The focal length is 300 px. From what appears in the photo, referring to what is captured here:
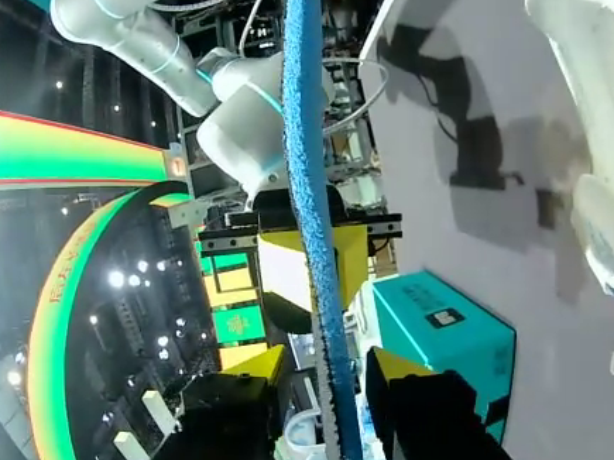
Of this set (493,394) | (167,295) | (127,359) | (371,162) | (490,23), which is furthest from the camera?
(167,295)

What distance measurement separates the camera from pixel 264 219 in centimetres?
18.6

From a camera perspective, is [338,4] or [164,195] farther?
[164,195]

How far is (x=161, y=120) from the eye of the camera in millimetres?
6297

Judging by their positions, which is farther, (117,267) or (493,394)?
(117,267)

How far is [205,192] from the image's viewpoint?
223.1 cm

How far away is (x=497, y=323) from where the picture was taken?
1.185 feet

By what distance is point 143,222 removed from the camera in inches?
233.49

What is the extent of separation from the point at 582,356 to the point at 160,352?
7069 millimetres

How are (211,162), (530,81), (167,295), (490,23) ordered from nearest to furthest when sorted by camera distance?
(530,81), (490,23), (211,162), (167,295)

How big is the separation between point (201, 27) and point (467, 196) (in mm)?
2598

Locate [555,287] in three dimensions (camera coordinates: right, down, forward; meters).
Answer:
(0.272, 0.062, 0.241)

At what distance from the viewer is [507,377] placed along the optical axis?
1.097 feet

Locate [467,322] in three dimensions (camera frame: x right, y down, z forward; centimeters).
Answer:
(24.4, 14.2, 39.5)

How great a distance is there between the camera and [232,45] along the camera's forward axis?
211.7cm

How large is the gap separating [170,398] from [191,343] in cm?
170.7

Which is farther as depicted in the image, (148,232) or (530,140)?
(148,232)

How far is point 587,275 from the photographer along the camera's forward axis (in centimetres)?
18.8

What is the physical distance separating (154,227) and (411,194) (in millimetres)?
6894

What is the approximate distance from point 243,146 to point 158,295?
271.33 inches

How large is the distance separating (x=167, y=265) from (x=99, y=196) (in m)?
2.499

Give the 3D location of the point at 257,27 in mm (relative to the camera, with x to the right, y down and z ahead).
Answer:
(-494, -1806, 2210)

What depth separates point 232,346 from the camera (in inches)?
276.12
